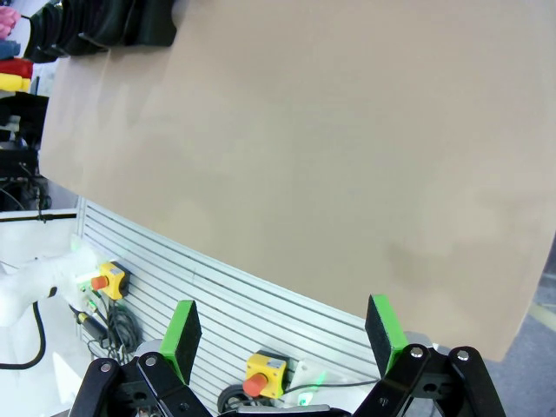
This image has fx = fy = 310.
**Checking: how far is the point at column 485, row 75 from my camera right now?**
The camera is 32.0 cm from the point at column 485, row 75.

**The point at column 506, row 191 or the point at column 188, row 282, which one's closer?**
The point at column 506, row 191 is in front.

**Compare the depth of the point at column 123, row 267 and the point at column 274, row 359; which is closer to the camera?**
The point at column 274, row 359 sits closer.

